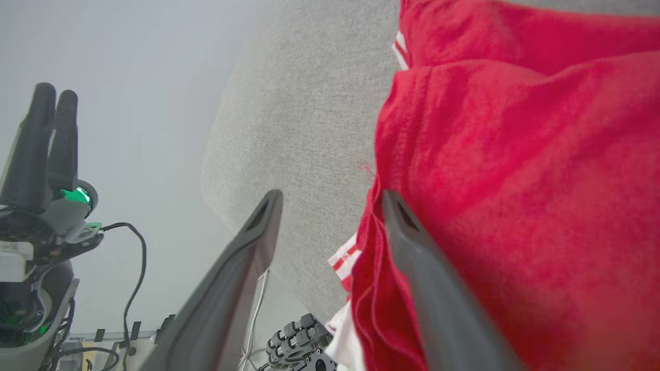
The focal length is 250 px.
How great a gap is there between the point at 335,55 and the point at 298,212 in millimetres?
134

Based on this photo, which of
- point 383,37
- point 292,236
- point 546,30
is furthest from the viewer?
point 292,236

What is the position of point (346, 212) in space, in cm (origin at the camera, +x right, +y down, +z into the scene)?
(1.2, 1.9, 17.1)

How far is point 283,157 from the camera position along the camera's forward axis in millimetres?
235

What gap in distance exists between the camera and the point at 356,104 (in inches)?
7.04

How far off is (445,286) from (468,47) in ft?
0.323

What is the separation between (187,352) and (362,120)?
0.153 meters

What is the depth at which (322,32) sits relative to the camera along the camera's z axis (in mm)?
236

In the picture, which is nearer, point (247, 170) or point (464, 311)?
point (464, 311)

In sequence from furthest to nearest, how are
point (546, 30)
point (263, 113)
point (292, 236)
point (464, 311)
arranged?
point (263, 113) > point (292, 236) > point (546, 30) > point (464, 311)

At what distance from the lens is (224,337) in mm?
59

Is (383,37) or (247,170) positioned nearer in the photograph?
(383,37)

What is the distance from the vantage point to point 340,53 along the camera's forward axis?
0.207 metres

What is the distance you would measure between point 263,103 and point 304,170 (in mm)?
133

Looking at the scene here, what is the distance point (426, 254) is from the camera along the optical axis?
0.231ft

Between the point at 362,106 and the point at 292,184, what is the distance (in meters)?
0.088

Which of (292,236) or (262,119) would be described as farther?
(262,119)

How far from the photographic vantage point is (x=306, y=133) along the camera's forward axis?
218 mm

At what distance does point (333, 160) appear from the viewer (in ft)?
0.612

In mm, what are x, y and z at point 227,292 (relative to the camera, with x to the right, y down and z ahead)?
(-27, 29, 66)

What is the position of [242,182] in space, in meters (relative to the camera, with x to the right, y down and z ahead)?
(-0.099, -0.002, 0.290)

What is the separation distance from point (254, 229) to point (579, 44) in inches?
5.09

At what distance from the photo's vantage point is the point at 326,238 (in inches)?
7.08
